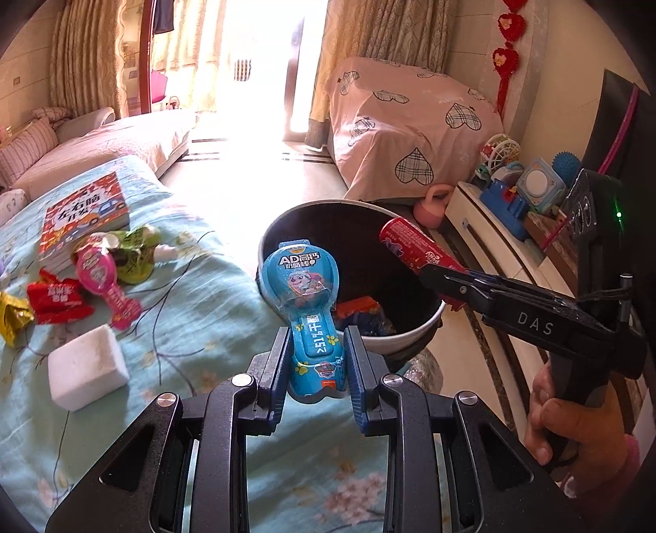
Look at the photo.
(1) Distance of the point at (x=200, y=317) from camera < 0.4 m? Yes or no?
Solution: yes
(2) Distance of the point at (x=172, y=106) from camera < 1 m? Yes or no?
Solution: no
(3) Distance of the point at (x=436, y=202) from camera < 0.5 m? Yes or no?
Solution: no
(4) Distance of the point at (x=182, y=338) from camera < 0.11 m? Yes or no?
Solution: no
